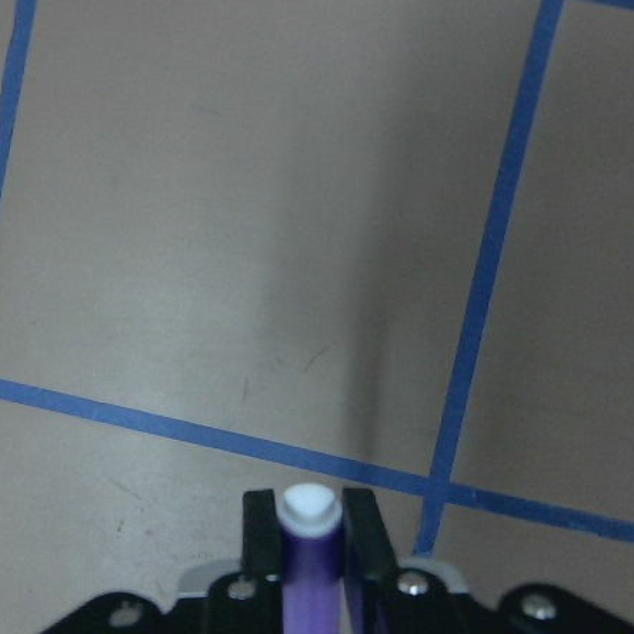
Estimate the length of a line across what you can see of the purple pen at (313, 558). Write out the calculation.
Actual size: about 1.2 cm
Edges: (283, 558), (341, 558)
Size in the image = 341 - 283 = 58 px
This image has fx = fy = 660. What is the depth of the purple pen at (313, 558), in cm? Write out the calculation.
Distance = focal length * actual size / size in the image = 660 * 1.2 / 58 = 13.7 cm
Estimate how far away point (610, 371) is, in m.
0.31
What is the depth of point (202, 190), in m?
0.32
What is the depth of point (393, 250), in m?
0.32
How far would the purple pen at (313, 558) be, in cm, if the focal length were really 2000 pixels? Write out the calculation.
Distance = focal length * actual size / size in the image = 2000 * 1.2 / 58 = 41.4 cm
